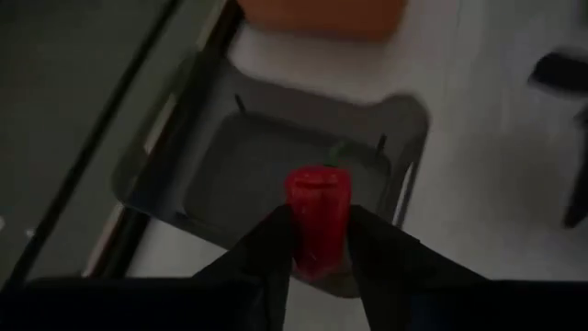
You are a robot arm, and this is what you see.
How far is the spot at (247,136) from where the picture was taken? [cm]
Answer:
31 cm.
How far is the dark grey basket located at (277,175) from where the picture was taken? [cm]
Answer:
29 cm.
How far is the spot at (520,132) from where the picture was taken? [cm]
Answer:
27 cm.
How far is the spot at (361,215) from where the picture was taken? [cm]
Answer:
9 cm.
